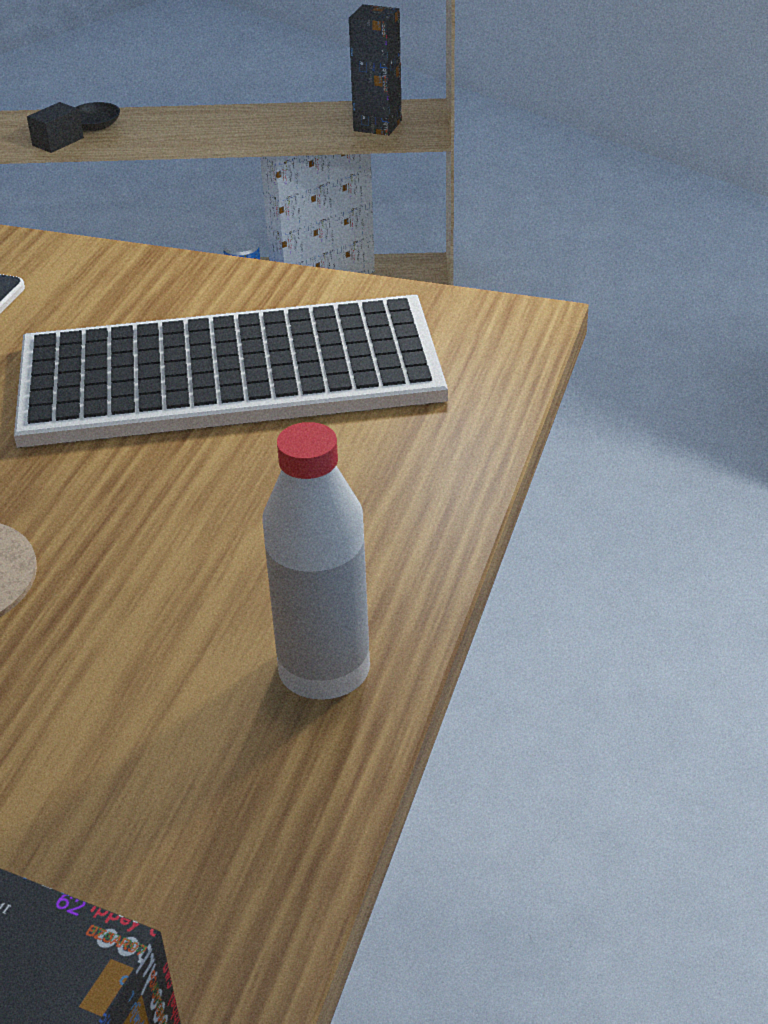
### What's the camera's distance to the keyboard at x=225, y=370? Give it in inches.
39.9

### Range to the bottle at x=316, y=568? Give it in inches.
28.5

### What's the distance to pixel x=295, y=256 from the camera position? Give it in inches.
103.2

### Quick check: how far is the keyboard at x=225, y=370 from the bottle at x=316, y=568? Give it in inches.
12.9

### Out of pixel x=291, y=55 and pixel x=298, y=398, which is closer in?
pixel x=298, y=398

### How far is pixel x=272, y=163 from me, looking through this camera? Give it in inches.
98.3

